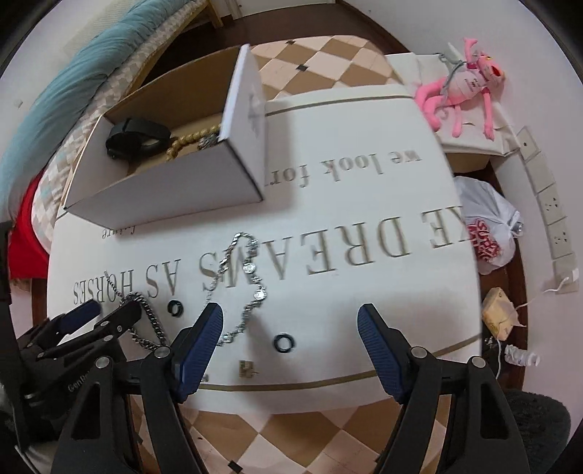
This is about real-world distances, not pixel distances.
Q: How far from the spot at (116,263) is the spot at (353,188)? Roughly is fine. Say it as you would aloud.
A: Twenty-three centimetres
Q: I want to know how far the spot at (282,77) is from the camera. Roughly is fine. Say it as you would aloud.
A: Twenty centimetres
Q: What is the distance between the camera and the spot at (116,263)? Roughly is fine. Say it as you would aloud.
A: Eighteen centimetres
